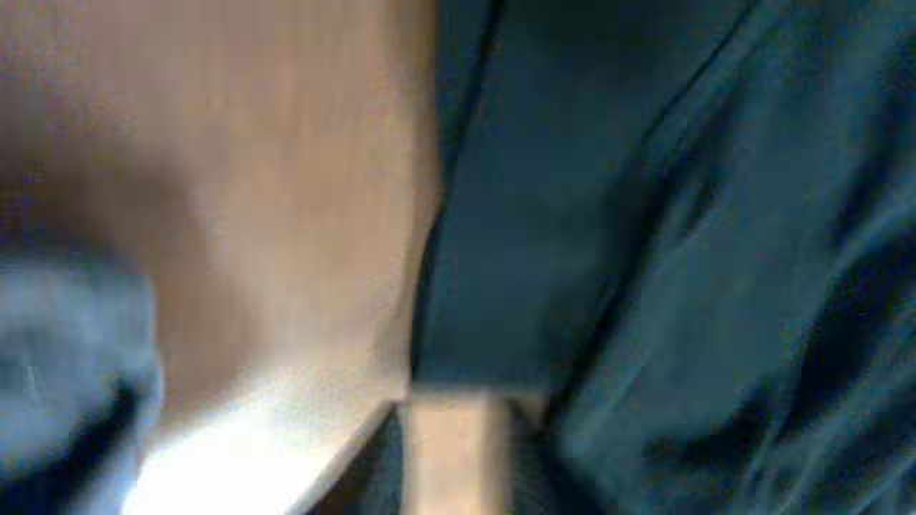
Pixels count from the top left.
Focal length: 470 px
[request] Because of the grey garment @ (80, 372), which side of the frame is the safe lane, right or left?
[reply] right
[request] To drop the grey garment @ (80, 372) out of the shot soonest, which way should the camera pan, left or right?
[reply] right
